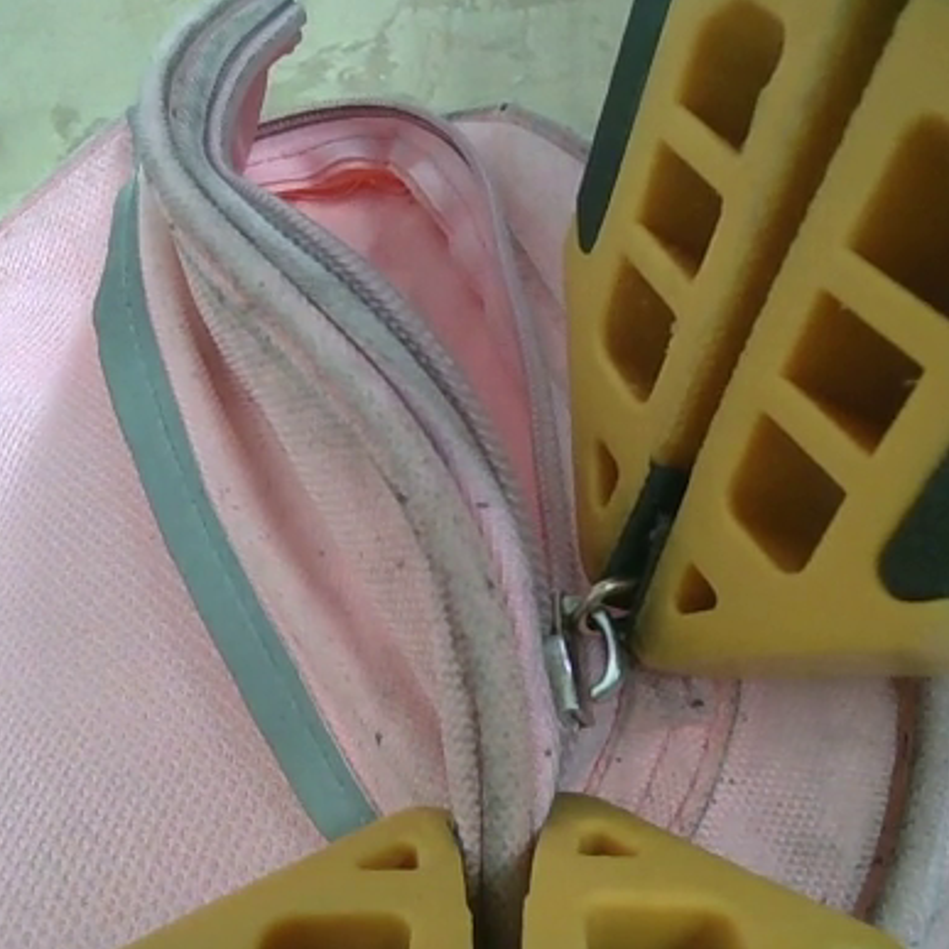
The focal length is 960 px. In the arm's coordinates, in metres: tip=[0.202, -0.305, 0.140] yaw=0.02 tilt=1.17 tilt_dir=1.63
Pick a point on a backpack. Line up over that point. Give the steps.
Backpack: at (6, 651)
Where the gripper would land: (504, 859)
Gap right in the image ≈ -0.086 m
Gap up in the image ≈ 0.050 m
Image right, in the arm's axes = (cos(yaw), sin(yaw)) = (cos(0.02), sin(0.02)) = (1.000, 0.020)
Image up, in the arm's axes = (-sin(yaw), cos(yaw)) = (-0.020, 1.000)
Move = gap right · image right + gap up · image up = -0.086 · (1.000, 0.020) + 0.050 · (-0.020, 1.000) = (-0.087, 0.048) m
Target = tip + move = (0.202, -0.305) + (-0.087, 0.048) = (0.115, -0.257) m
Length of the move = √((-0.087)² + 0.048²) = 0.099 m
Lined up before moving (within 0.02 m)? 0.099 ≥ 0.02, so no
